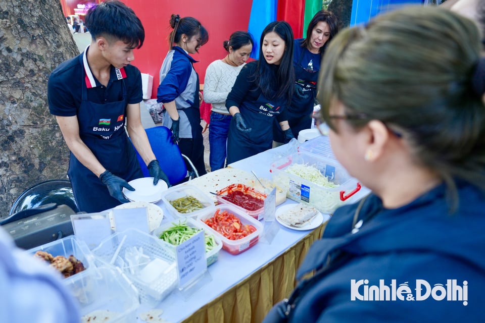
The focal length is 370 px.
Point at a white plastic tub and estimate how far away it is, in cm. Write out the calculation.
Location: (146, 265)
Opposite edges: (107, 237), (174, 288)
Span in the image = √((174 − 107)² + (288 − 237)²) = 84 px
True span ≈ 23.1 cm
Depth = focal length × true span / span in the image = 370 × 23.1 / 84 = 101.8 cm
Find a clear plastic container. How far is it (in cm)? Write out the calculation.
Location: (314, 189)
Opposite edges: (271, 167), (353, 194)
Span in the image = √((353 − 271)² + (194 − 167)²) = 86 px
True span ≈ 33.2 cm
Depth = focal length × true span / span in the image = 370 × 33.2 / 86 = 142.8 cm
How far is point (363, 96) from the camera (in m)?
0.565
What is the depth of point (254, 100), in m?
1.976
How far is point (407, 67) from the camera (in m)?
0.539
